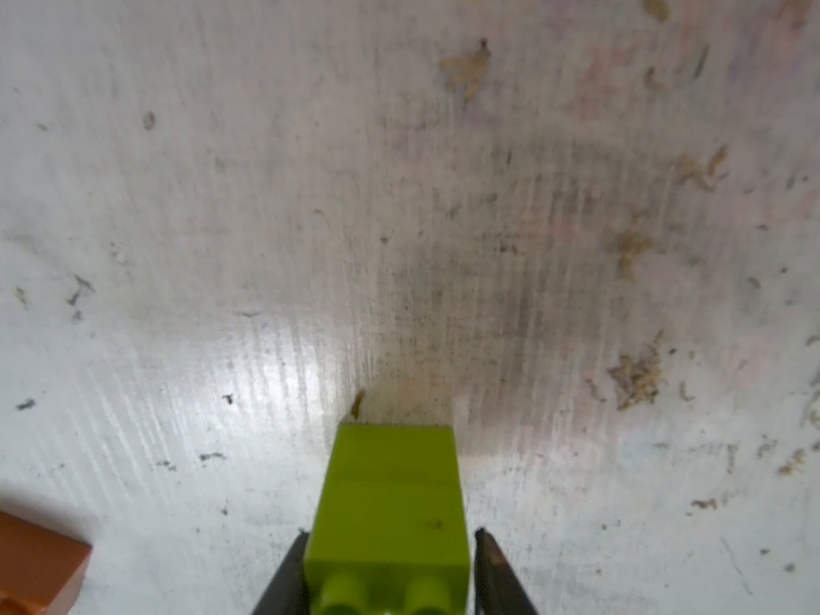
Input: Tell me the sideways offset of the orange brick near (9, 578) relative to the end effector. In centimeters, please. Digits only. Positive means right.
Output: -11.3
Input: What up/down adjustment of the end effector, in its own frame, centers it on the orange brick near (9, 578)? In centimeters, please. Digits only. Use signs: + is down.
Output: 2.3
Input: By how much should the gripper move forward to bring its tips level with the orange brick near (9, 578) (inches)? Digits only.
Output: 0.4
